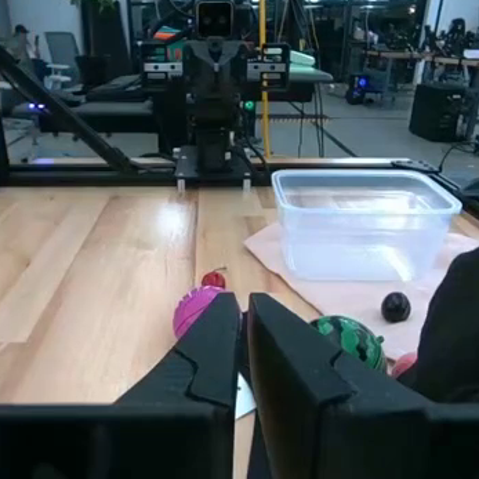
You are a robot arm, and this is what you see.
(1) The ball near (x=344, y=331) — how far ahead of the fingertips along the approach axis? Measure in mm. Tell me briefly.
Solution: 159 millimeters forward.
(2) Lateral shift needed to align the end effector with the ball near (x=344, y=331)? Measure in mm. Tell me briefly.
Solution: Approximately 81 millimeters to the right.
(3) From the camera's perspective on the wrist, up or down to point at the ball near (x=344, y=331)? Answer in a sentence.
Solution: Head down to aim at the ball near (x=344, y=331).
